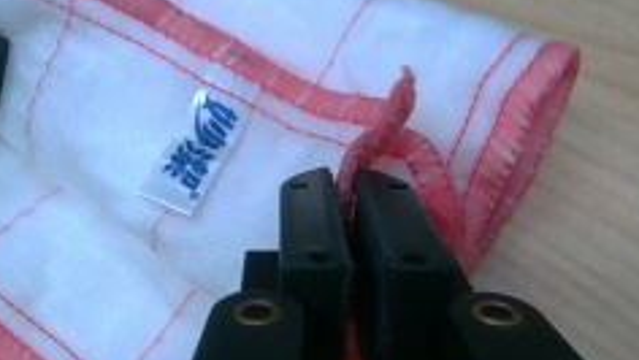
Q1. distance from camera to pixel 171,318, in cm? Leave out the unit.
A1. 10.7

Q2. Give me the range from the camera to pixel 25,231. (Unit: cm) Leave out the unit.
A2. 12.7

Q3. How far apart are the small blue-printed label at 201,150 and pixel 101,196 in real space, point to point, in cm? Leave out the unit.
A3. 2.6

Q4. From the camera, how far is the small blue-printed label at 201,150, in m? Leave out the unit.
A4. 0.111

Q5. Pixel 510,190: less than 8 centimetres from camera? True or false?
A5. False

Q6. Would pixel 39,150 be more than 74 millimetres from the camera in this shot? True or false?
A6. True

